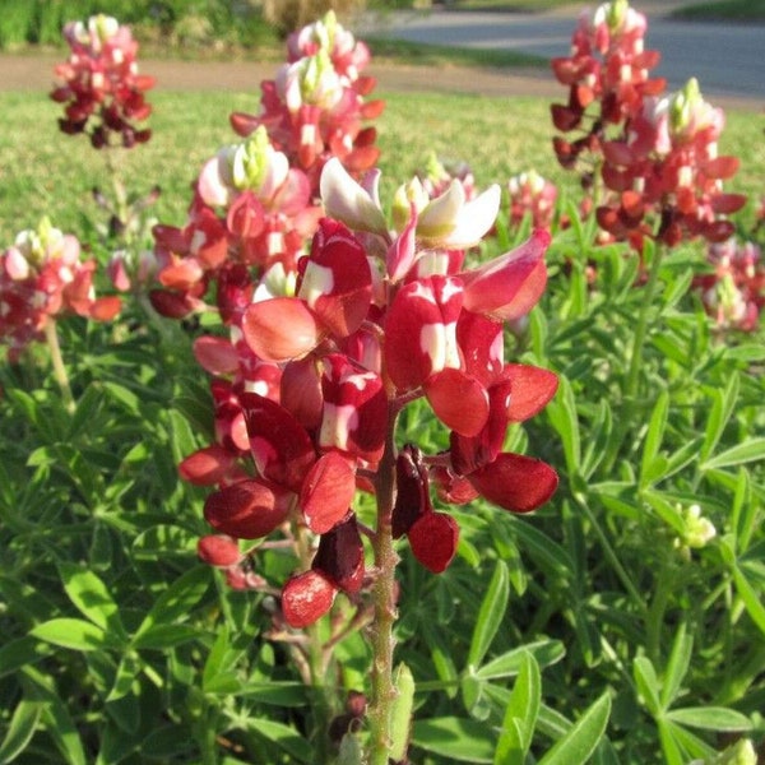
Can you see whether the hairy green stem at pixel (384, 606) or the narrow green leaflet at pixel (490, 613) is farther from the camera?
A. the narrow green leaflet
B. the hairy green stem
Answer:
A
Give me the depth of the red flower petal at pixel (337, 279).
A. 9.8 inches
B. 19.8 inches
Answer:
A
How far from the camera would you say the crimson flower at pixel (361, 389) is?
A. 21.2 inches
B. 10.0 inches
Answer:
B
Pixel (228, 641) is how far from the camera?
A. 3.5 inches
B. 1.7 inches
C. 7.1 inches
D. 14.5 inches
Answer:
D
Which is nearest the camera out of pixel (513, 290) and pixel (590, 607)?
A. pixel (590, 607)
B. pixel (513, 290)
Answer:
B
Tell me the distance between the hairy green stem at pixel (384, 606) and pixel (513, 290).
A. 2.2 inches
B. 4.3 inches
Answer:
A
